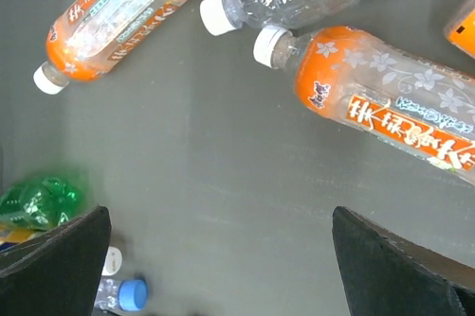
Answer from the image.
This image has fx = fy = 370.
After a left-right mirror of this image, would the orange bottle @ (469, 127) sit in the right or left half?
Left

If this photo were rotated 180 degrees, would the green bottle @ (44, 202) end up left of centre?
No

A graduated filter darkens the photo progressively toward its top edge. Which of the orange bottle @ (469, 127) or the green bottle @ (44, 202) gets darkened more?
The orange bottle

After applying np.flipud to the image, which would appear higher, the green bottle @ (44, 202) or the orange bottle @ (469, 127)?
The green bottle

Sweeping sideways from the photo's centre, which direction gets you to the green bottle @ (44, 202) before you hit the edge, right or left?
Left

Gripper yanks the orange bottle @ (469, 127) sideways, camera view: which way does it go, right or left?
Left

